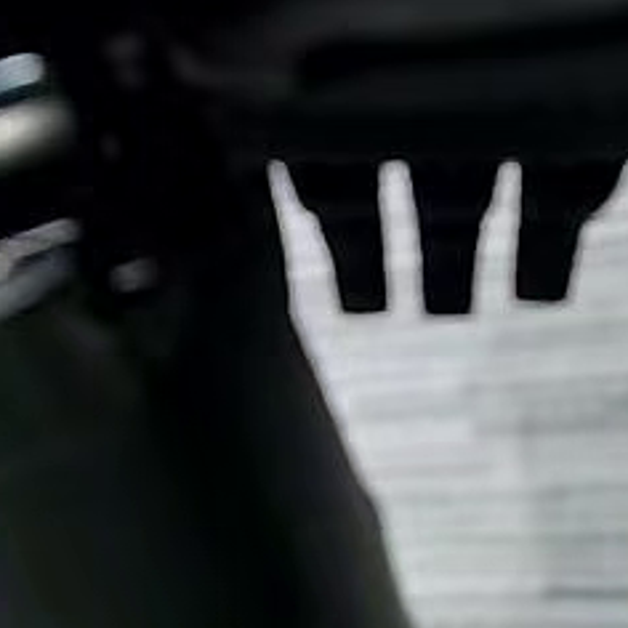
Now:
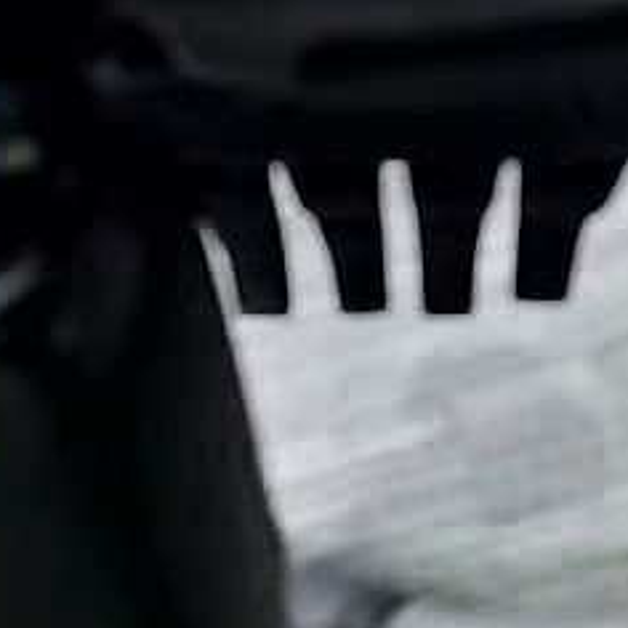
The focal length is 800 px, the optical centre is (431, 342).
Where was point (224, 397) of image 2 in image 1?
on the gripper
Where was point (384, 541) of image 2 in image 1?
hidden
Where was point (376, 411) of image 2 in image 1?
hidden
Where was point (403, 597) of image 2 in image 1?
out of view
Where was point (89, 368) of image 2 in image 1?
on the gripper
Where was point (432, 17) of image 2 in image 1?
on the gripper
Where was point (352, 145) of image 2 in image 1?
on the gripper
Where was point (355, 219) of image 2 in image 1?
on the gripper
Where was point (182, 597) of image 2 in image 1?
on the gripper
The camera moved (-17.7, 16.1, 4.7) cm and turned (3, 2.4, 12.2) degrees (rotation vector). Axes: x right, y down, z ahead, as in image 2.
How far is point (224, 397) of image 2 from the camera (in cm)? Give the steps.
Same point in image 1: it moves with the camera, so can't triangulate
Estimated depth ≈ 6.8 cm
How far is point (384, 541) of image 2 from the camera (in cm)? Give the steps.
Same point in image 1: hidden, so can't triangulate
Estimated depth ≈ 66.8 cm
